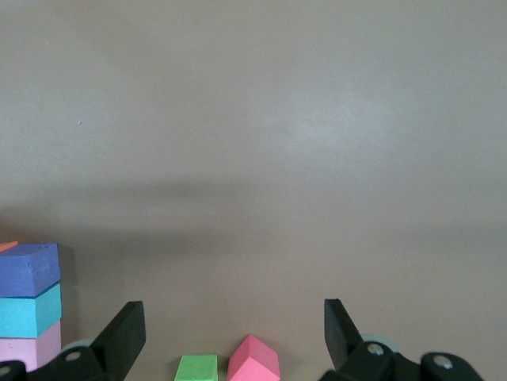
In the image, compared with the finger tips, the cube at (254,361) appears lower.
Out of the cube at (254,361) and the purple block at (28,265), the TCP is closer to the cube.
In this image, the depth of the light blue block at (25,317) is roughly 44.4 cm.
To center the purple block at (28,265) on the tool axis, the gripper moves 31.2 cm left and 7.7 cm down.
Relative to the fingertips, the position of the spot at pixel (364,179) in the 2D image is higher.
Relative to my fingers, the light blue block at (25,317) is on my left.
